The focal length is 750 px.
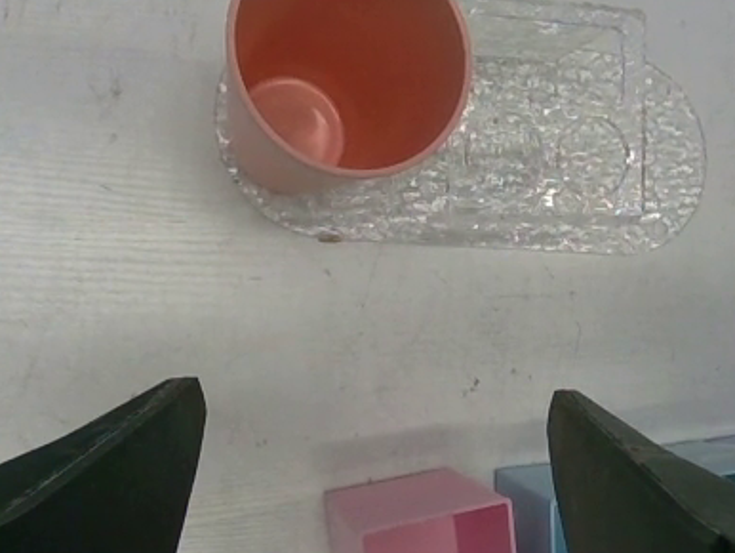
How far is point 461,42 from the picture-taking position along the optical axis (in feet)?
0.901

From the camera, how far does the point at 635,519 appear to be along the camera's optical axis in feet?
0.298

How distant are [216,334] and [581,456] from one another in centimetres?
27.9

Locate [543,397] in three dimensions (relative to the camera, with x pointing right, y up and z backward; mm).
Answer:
(102, -70, -425)

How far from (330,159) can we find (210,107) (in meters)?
0.064

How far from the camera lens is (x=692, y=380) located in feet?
1.492

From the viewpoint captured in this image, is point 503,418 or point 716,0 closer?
point 503,418

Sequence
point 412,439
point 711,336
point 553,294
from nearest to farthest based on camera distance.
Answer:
point 412,439
point 553,294
point 711,336

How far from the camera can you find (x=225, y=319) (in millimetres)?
377

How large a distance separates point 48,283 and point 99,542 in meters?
0.279

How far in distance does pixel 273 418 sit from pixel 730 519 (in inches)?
12.54

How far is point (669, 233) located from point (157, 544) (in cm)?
40.1

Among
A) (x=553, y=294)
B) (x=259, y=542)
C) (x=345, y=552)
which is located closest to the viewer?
(x=345, y=552)

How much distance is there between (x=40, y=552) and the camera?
3.35 inches

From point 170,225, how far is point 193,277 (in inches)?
1.07

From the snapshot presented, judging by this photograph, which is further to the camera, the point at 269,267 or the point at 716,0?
the point at 716,0

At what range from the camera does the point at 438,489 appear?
36.5 cm

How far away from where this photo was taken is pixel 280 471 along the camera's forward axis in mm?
382

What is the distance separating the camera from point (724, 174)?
1.527ft

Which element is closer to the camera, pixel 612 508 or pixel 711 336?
pixel 612 508

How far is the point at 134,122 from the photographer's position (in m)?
0.367

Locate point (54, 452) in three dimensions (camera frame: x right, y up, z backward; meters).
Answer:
(-0.043, -0.024, -0.103)

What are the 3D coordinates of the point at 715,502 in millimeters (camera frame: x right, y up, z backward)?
(41, -26, -85)
